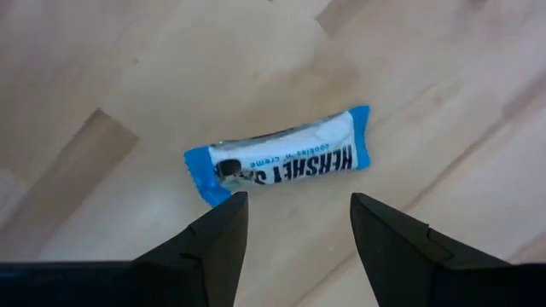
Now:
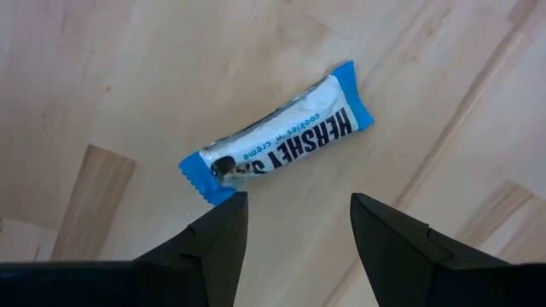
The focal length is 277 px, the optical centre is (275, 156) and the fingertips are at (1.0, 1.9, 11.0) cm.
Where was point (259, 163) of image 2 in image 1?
[263, 174]
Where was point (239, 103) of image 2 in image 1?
[258, 112]
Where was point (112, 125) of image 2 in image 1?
[128, 97]
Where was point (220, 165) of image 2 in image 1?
[225, 166]
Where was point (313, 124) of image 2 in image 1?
[322, 152]
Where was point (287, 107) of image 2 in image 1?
[300, 129]
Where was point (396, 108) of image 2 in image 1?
[392, 157]
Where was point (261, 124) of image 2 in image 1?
[273, 138]
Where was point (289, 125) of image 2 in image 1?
[300, 147]
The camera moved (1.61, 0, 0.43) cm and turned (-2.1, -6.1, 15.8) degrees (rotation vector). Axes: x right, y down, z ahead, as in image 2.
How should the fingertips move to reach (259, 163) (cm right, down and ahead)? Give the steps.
In image 1: (263, 174)
Lens distortion: small
Corrected for the turn = (263, 174) rotated by (2.1, 6.1, -15.8) degrees = (296, 163)
Parallax in x = 296 − 259 = 37 px
Pixels from centre = 296 − 275 = 21 px
Depth = (focal length × move right − pixels from centre × move ahead) / parallax = (277 × 1.61 − 21 × 0.43) / 37 = (445.97 − 9.03) / 37 = 436.94 / 37 = 11.8 cm
Right of the camera = (x − centre x) × depth / focal length = (259 − 275) × 11.8 / 277 = -0.7 cm
Down from the camera = (y − centre y) × depth / focal length = (163 − 156) × 11.8 / 277 = 0.3 cm
From the fingertips = (right, down, depth) − fingertips = (-0.7, 0.3, 11.8) − (1.0, 1.9, 11.0) = (-1.7, -1.6, 0.8) cm
If I closed now, would that point be between the fingertips? maybe
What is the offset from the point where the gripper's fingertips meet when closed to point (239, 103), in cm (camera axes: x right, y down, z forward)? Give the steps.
In image 1: (258, 112)
Lens distortion: small
Corrected for the turn = (258, 112) rotated by (2.1, 6.1, -15.8) degrees = (274, 104)
Parallax in x = 274 − 239 = 35 px
Pixels from centre = 274 − 275 = -1 px
Depth = (focal length × move right − pixels from centre × move ahead) / parallax = (277 × 1.61 − (-1) × 0.43) / 35 = (445.97 − (-0.43)) / 35 = 446.4 / 35 = 12.8 cm
Right of the camera = (x − centre x) × depth / focal length = (239 − 275) × 12.8 / 277 = -1.7 cm
Down from the camera = (y − centre y) × depth / focal length = (103 − 156) × 12.8 / 277 = -2.4 cm
From the fingertips = (right, down, depth) − fingertips = (-1.7, -2.4, 12.8) − (1.0, 1.9, 11.0) = (-2.7, -4.3, 1.8) cm
If I closed now, would that point be between the fingertips? no
